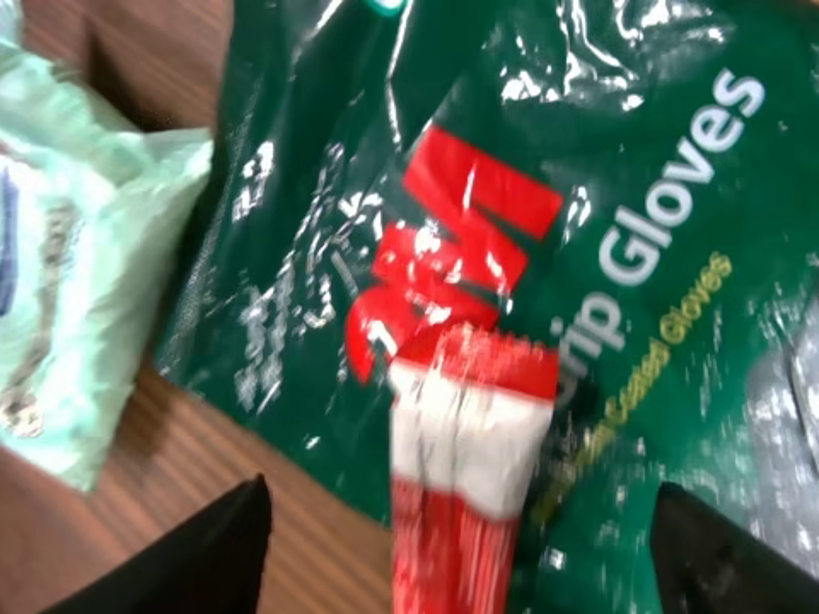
(1) After mirroring the image top-to-bottom, on which side of the gripper, right or left, would the green pouch near (x=60, y=193) sit?
Options: left | right
Solution: left
(2) If the gripper were lined up over the small red-silver packet near (x=473, y=376) but meant to reach the green pouch near (x=60, y=193), which way should it shift in the image, right or left?
Options: right | left
Solution: left
